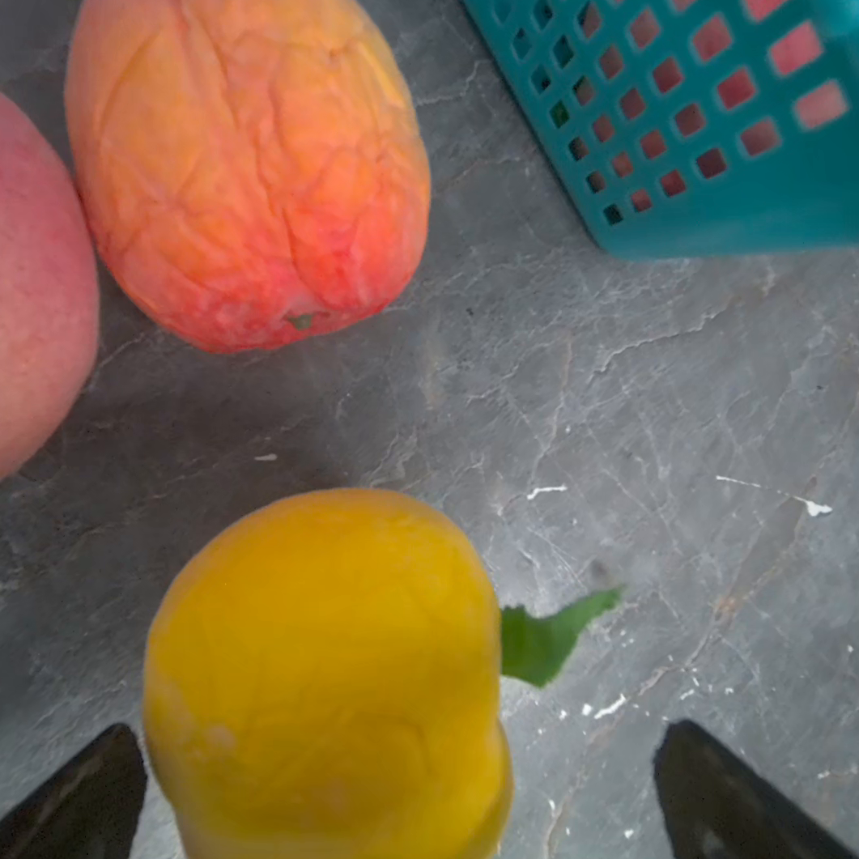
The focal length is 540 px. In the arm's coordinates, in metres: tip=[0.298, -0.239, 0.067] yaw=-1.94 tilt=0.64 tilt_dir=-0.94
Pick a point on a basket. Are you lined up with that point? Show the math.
Basket: pixel (794, 127)
Where the gripper would land, going straight down: (398, 746)
Offset right in the picture ≈ 0.071 m
Offset up in the picture ≈ 0.107 m
Picture right, in the arm's axes = (cos(yaw), sin(yaw)) = (cos(-1.94), sin(-1.94)) = (-0.361, -0.933)
Picture up, in the arm's axes = (-sin(yaw), cos(yaw)) = (0.933, -0.361)
Move = offset right × picture right + offset up × picture up = 0.071 × (-0.361, -0.933) + 0.107 × (0.933, -0.361) = (0.074, -0.105) m
New position = tip + move = (0.298, -0.239) + (0.074, -0.105) = (0.372, -0.344) m
Distance to move = √(0.074² + (-0.105)²) = 0.128 m
Lined up (within 0.02 m)? 0.128 ≥ 0.02, so no
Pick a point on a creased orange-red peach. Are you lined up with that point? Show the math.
Creased orange-red peach: pixel (244, 131)
Where the gripper would land, going straight down: (398, 746)
Offset right in the picture ≈ -0.029 m
Offset up in the picture ≈ 0.096 m
Picture right, in the arm's axes = (cos(yaw), sin(yaw)) = (cos(-1.94), sin(-1.94)) = (-0.361, -0.933)
Picture up, in the arm's axes = (-sin(yaw), cos(yaw)) = (0.933, -0.361)
Move = offset right × picture right + offset up × picture up = -0.029 × (-0.361, -0.933) + 0.096 × (0.933, -0.361) = (0.100, -0.008) m
New position = tip + move = (0.298, -0.239) + (0.100, -0.008) = (0.398, -0.247) m
Distance to move = √(0.100² + (-0.008)²) = 0.100 m
Lined up (within 0.02 m)? 0.100 ≥ 0.02, so no
